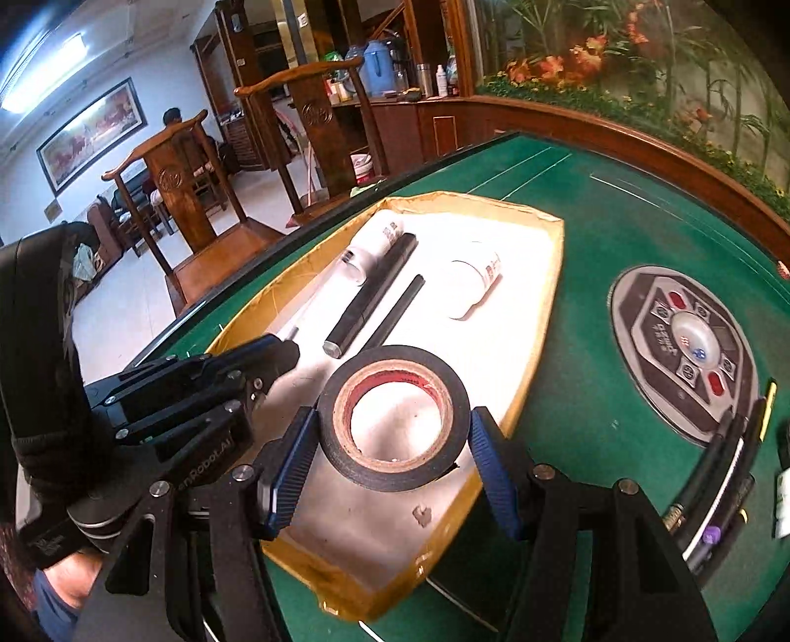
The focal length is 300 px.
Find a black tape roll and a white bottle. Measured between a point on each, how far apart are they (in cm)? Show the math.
Black tape roll: pixel (385, 364), depth ~ 12.6 cm
White bottle: pixel (440, 72), depth ~ 103.1 cm
Offset across the image ~ 126.2 cm
Depth offset = 103.1 - 12.6 = 90.5 cm
Distance = sqrt(offset across the image**2 + depth offset**2) = sqrt(126.2**2 + 90.5**2) = 155.3 cm
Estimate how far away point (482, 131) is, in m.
1.133
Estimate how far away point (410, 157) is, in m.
1.366
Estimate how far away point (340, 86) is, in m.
1.336
